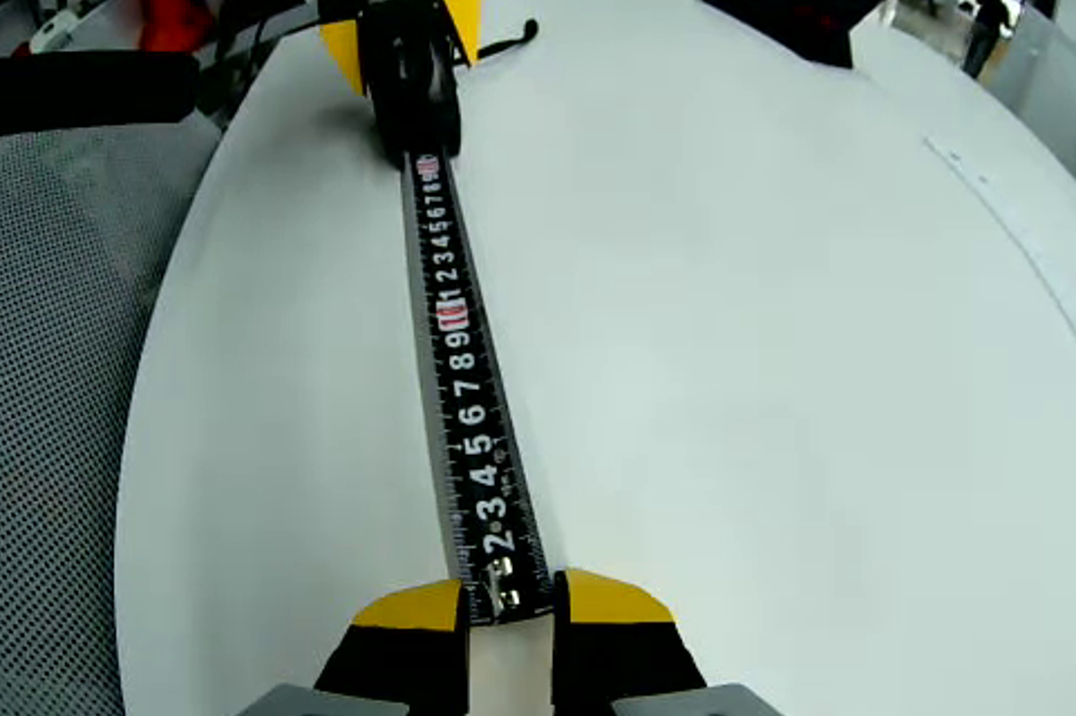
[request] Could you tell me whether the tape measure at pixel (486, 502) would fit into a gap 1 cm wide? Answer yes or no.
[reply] No
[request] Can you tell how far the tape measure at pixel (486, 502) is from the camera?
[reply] Around 13.1 cm.
